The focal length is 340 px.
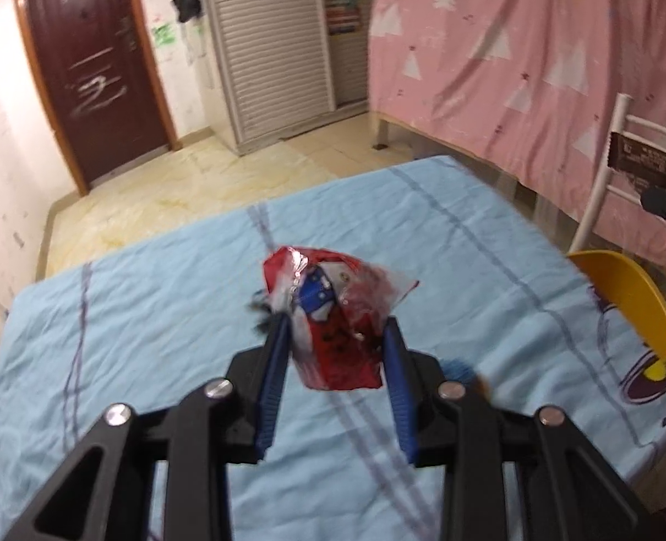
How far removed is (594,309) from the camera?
0.215 m

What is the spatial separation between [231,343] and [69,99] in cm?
253.6

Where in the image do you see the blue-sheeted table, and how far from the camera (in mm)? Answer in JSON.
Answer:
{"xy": [153, 318], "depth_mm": 255}

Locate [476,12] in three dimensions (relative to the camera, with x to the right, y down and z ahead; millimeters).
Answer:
(619, -1087, 1037)

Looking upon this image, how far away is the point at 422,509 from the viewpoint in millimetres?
145

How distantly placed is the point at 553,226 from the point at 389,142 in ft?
3.838

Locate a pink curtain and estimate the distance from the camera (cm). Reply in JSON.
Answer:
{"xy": [577, 38], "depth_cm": 78.2}

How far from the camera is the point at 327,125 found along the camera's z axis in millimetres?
2292

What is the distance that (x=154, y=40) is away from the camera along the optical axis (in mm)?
1705

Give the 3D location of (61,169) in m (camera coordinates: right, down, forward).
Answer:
(-2.007, -0.703, 1.827)

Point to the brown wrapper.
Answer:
[646,167]

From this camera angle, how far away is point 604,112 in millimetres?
818

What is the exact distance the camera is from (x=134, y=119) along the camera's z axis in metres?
2.002

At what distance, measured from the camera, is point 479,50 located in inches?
44.49

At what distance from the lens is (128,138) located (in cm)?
205.7

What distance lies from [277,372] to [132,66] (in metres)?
2.604

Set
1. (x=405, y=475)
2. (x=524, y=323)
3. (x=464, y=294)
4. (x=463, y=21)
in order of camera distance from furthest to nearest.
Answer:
1. (x=463, y=21)
2. (x=464, y=294)
3. (x=524, y=323)
4. (x=405, y=475)

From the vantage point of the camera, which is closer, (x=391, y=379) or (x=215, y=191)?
(x=391, y=379)

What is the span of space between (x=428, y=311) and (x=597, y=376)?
14.2cm

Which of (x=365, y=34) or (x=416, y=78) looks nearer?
(x=416, y=78)
